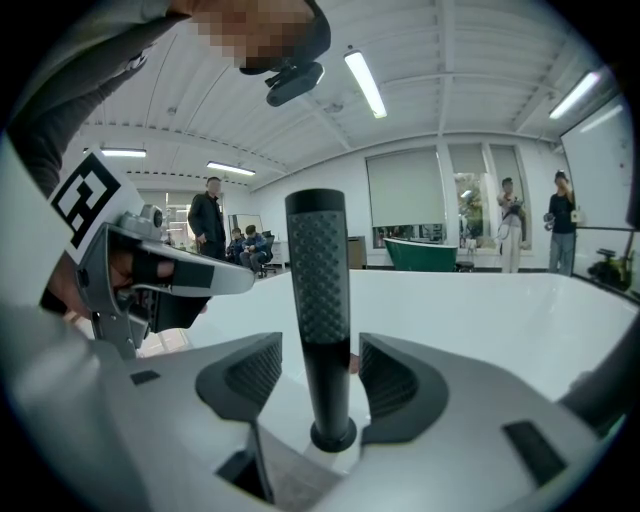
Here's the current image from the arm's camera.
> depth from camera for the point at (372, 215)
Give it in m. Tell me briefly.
From where the picture was taken, the point at (372, 215) is about 3.058 m away.
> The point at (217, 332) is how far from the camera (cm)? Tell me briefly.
From where the picture was taken, the point at (217, 332) is about 30.6 cm away.
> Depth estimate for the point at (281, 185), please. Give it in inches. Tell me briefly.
In camera coordinates, the point at (281, 185) has a depth of 155.2 in.
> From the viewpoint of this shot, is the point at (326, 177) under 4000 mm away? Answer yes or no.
Yes
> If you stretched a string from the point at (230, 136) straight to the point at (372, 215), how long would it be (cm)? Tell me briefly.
Measured in 3D, the distance from the point at (230, 136) to the point at (372, 215) is 319.0 cm.
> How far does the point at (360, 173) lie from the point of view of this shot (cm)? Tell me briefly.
The point at (360, 173) appears at a camera distance of 296.3 cm.
